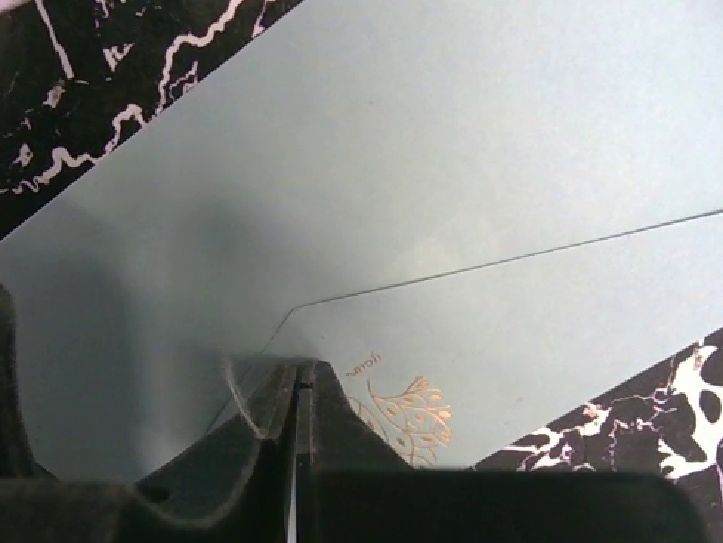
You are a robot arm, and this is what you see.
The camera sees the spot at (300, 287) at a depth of fourteen centimetres.
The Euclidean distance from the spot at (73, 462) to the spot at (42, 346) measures three centimetres.
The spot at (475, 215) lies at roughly fourteen centimetres from the camera.
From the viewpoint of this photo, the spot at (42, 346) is fifteen centimetres away.
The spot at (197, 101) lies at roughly thirteen centimetres from the camera.
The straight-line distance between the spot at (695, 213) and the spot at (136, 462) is fourteen centimetres.
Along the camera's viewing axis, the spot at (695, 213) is fourteen centimetres out.
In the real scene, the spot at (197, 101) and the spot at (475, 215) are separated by six centimetres, point to point.
